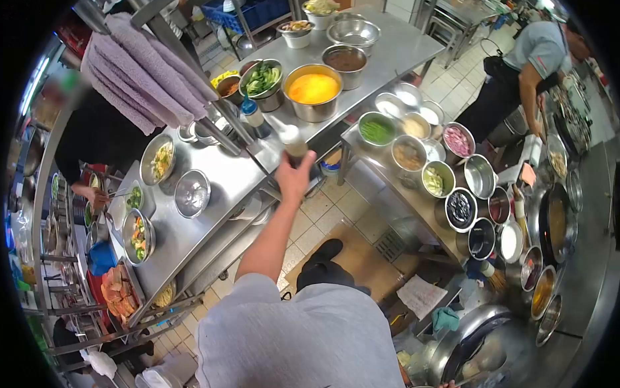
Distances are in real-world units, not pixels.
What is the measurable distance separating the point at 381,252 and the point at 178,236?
4.215 ft

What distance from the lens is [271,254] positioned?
1.408ft

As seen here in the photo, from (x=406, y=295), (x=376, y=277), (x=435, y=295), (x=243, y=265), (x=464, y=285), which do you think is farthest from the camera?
(x=376, y=277)

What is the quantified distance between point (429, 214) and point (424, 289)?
1.239 feet

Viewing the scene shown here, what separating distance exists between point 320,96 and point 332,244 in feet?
3.458

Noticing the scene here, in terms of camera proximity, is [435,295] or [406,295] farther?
[406,295]

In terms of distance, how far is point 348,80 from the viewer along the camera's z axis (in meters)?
0.686

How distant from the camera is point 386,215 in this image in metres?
1.243

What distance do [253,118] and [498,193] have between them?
104.8 cm

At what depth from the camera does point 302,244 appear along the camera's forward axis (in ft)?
4.779

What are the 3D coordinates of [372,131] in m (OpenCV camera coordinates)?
(0.234, -0.238, 0.718)

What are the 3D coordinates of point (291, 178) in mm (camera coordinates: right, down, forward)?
(-46, -39, 507)

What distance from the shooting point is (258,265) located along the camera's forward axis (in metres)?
0.404

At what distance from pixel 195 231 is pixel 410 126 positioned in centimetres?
91.9

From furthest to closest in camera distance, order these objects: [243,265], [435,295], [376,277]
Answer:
[376,277], [435,295], [243,265]

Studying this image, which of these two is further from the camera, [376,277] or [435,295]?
[376,277]

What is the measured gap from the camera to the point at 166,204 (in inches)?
27.93

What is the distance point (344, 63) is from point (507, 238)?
0.943 metres

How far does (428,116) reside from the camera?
2.252 ft

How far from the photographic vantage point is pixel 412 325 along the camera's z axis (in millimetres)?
609

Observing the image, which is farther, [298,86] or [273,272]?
[298,86]

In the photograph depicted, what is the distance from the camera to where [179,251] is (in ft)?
2.167

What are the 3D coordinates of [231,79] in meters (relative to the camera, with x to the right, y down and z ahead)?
(-0.336, -0.487, 0.724)
